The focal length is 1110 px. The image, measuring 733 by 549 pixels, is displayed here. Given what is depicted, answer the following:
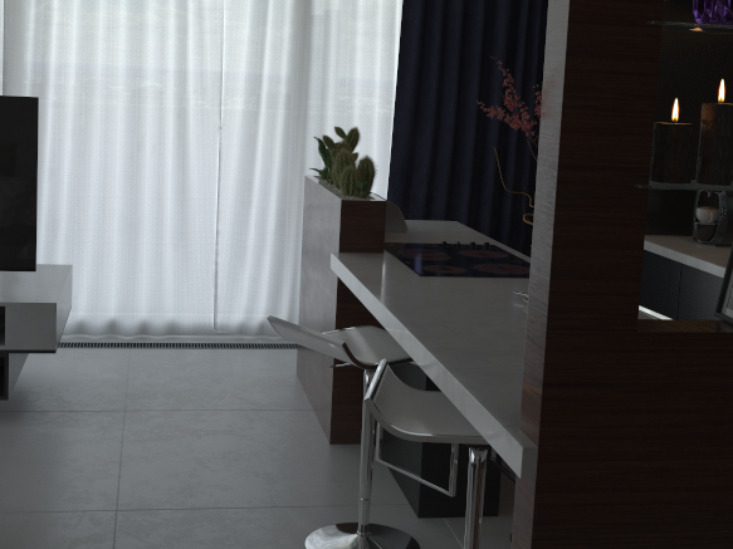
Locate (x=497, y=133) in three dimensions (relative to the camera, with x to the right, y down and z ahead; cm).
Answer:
(71, -76, 600)

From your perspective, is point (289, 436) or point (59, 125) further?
point (59, 125)

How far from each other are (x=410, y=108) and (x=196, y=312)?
158cm

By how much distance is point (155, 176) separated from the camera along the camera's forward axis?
19.0 feet

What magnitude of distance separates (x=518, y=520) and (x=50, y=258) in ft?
13.5

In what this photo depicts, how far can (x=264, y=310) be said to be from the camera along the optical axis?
607 cm

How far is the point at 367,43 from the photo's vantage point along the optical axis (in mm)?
5883

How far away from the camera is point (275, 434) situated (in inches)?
176

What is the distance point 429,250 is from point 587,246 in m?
2.37

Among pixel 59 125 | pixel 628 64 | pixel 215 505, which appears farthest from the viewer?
pixel 59 125

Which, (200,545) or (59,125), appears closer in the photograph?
(200,545)

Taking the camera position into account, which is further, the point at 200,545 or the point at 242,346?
the point at 242,346

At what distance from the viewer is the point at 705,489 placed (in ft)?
7.07

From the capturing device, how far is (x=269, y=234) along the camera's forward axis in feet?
19.7

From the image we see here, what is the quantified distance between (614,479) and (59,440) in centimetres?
271

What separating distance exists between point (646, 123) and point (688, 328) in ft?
1.33

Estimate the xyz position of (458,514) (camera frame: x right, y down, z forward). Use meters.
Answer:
(0.30, 0.79, 3.72)

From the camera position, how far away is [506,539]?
3.57 meters

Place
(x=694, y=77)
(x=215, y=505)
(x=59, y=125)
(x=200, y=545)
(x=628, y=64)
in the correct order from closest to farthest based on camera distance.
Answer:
(x=628, y=64)
(x=200, y=545)
(x=215, y=505)
(x=694, y=77)
(x=59, y=125)

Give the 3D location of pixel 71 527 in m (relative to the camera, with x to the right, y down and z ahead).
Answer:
(-0.92, 0.78, 3.48)

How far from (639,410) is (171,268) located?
4.14 m

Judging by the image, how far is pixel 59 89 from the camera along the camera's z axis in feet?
18.4

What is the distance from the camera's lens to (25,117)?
4351mm
